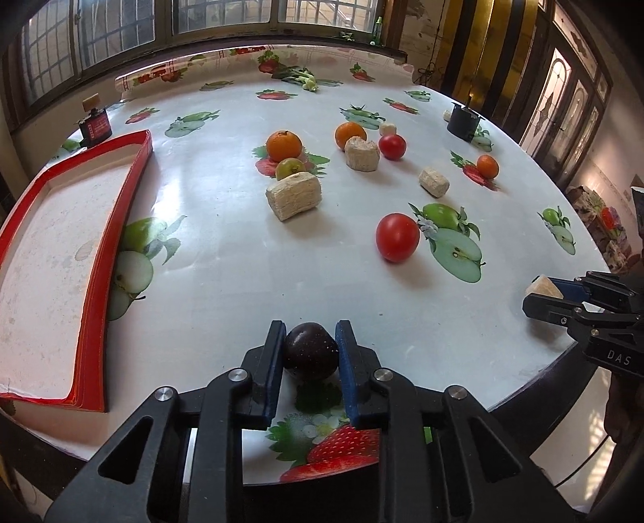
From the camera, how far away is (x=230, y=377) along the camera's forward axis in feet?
0.256

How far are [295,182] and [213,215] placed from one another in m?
0.069

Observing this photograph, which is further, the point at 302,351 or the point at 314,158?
the point at 314,158

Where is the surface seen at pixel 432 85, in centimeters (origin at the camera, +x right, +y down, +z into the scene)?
(79.7, -115.4, 114.5)

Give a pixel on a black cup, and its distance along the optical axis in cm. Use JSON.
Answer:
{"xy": [463, 120], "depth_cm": 34.6}

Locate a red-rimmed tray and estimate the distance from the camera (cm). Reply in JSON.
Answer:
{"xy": [120, 224], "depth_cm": 14.9}

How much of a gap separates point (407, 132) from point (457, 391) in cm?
37.9

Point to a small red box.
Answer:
(95, 130)

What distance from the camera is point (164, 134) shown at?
27.5 centimetres

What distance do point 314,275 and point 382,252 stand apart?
0.159 ft

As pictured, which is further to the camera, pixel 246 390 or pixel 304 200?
pixel 304 200

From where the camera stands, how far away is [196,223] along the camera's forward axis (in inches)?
6.92

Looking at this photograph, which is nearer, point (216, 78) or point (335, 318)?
point (335, 318)

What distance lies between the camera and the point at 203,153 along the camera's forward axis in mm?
239

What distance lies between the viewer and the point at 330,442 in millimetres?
89

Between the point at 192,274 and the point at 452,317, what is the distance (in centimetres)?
17.7

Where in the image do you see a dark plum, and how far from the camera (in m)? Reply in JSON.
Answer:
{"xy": [311, 355], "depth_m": 0.106}

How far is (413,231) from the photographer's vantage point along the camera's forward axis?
0.156m

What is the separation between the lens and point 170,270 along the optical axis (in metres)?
0.149

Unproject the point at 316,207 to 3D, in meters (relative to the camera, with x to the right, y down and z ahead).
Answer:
(0.006, -0.046, 0.197)

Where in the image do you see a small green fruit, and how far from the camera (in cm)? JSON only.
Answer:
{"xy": [290, 167], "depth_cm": 19.0}

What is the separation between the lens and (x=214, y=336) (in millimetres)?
128
